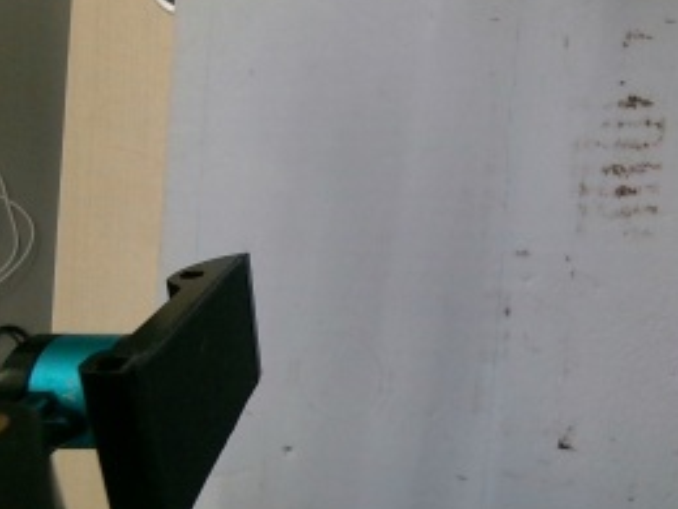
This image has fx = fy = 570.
(1) When you look at this picture and think about how far things are from the camera, which would you say is nearer, the spot at pixel column 63, row 40 or the spot at pixel column 136, row 66? Reply in plain English.
Solution: Closer: the spot at pixel column 136, row 66
(2) Tell me how much more distant the spot at pixel column 129, row 207 is than the spot at pixel column 366, row 225. Round it. Reply in plain English.
Solution: 7 centimetres, approximately.
(3) Identify the one closer to the camera: the spot at pixel column 465, row 191 or the spot at pixel column 66, row 241. Reply in plain English.
Solution: I'd say the spot at pixel column 465, row 191.
